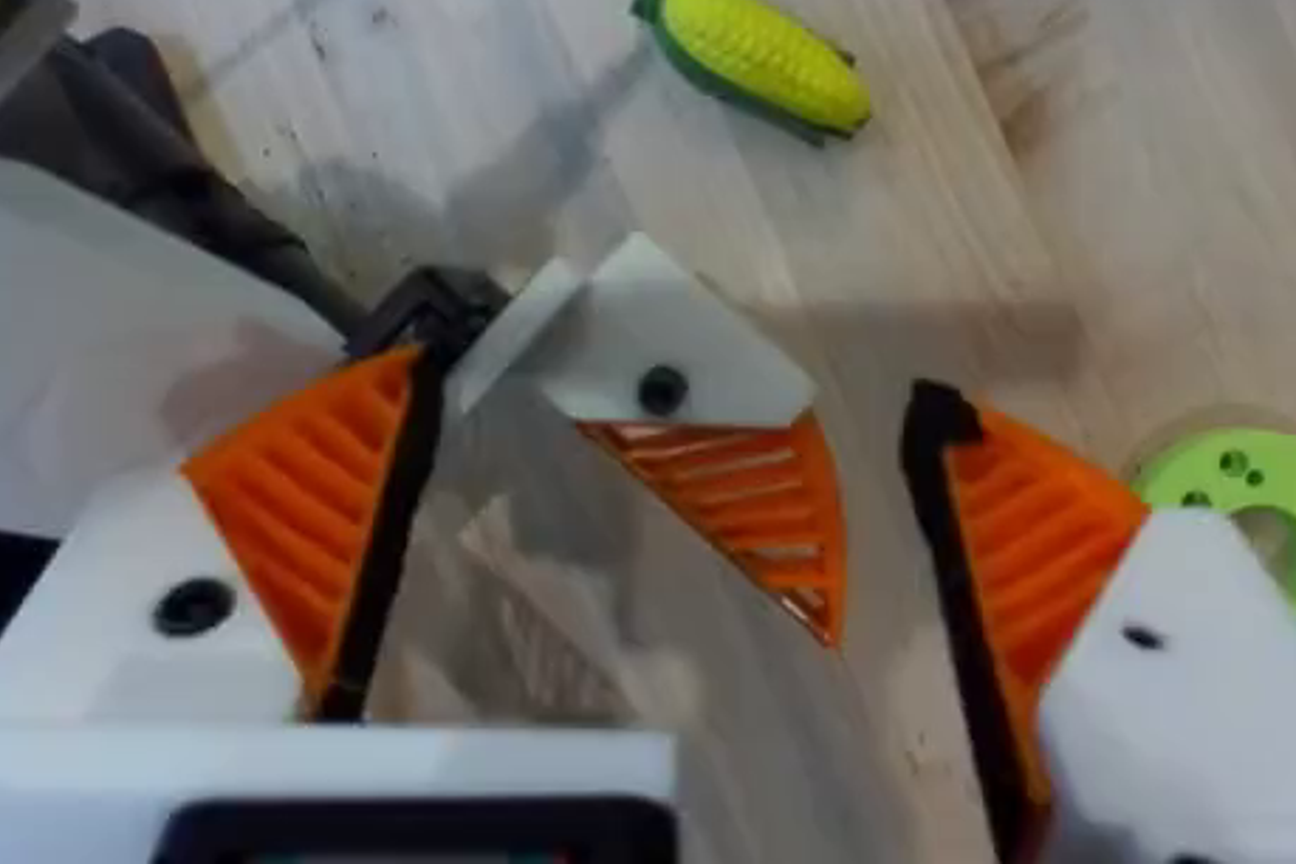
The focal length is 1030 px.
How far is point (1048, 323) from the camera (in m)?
0.382
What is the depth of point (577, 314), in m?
0.215
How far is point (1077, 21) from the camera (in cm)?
37.8
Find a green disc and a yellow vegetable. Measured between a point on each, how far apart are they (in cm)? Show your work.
Green disc: pixel (1255, 472), depth ≈ 36.0 cm
Yellow vegetable: pixel (741, 46), depth ≈ 36.1 cm
Difference across the image ≈ 23.3 cm
Depth difference = 36.1 - 36.0 = 0.1 cm
Distance = √(difference across the image² + depth difference²) = √(23.3² + 0.1²) = 23.3 cm
